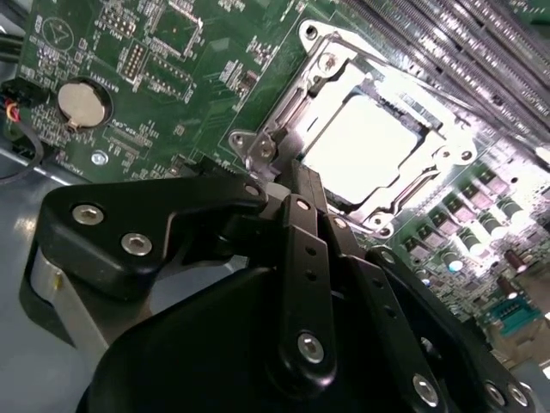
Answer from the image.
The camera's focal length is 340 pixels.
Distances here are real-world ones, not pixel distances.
How long would a straight line from point (335,188) to point (463,111) be? Roughly is fine.
Answer: Straight line: 66 mm.
Please determine whether point (335,188) is closer to the camera than point (114,208). Return a boolean.
Answer: false
How far away does point (23,155) sit from the point where this was shot? Roughly is fine.
Answer: It's about 158 mm away.
Which is farther out, point (199,16) or point (246,140)?
Answer: Point (246,140) is deeper.
Between point (199,16) and point (114,208), how far is it? Roughly is fine.
Answer: That's roughly 93 mm.
Point (463,111) or point (232,360): which one is nearer the camera?
Answer: Point (232,360), by the look of it.
